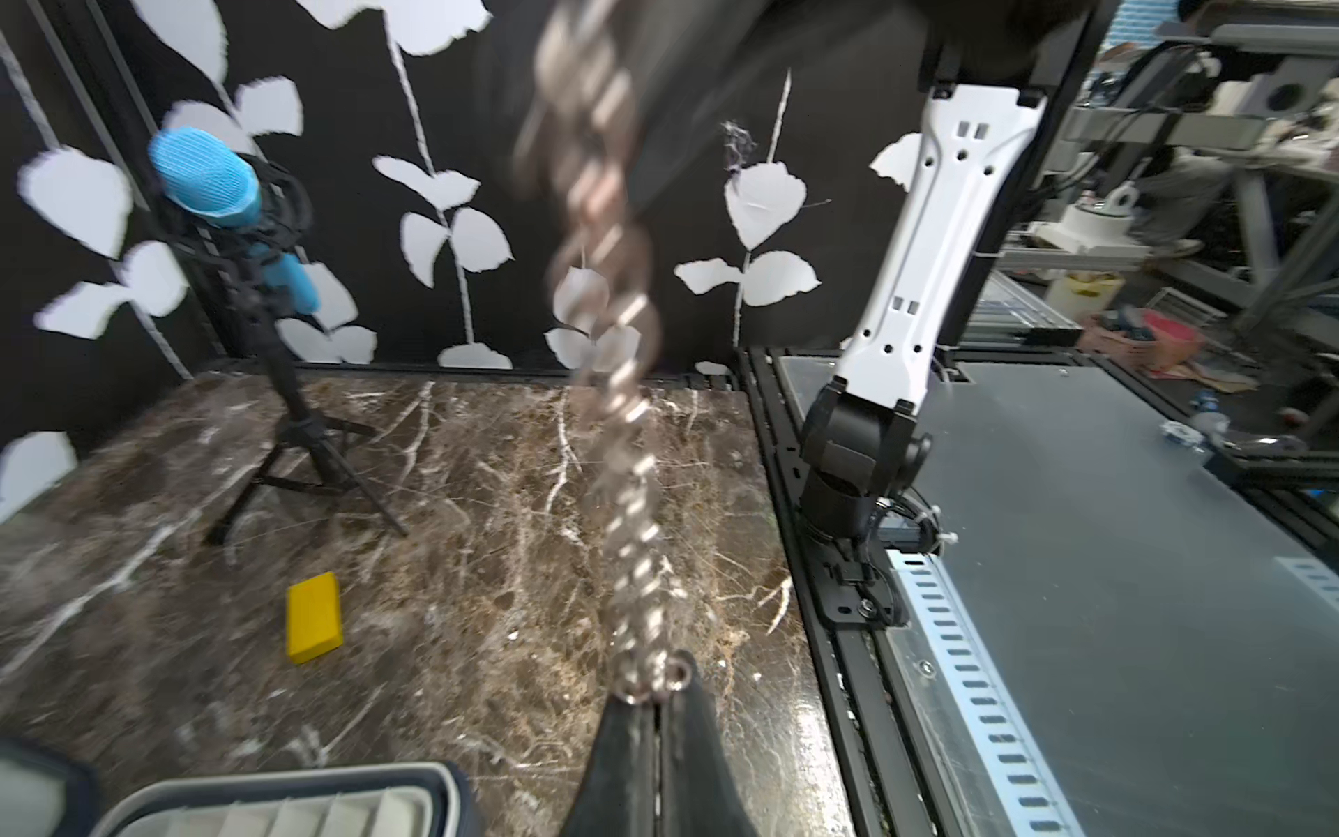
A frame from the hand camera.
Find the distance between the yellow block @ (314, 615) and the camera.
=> approx. 354 millimetres
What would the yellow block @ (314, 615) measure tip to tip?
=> approx. 59 millimetres
